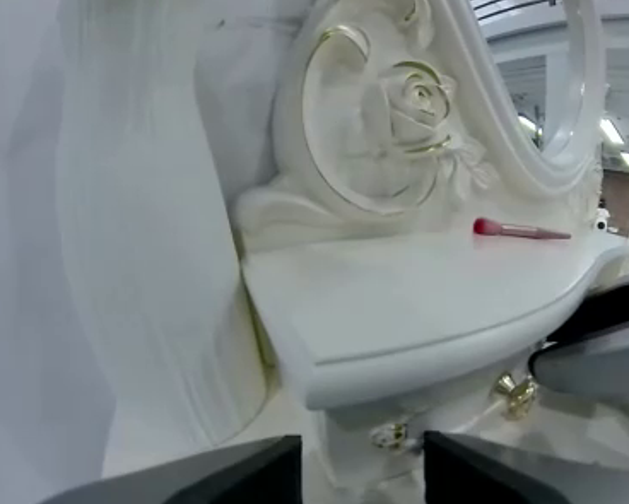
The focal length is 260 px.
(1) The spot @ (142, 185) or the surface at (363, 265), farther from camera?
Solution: surface at (363, 265)
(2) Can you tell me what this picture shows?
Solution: It shows a robot gripper's view of an ornate white piece of furniture with gold trim, a carved rose and a mirror, with a pinkish-red brush lying on top.
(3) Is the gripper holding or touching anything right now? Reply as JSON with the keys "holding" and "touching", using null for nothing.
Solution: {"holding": null, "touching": null}
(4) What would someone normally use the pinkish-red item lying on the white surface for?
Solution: It looks like a makeup brush, which is normally used to apply powder or blush to the face.
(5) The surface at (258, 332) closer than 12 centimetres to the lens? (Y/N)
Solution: N
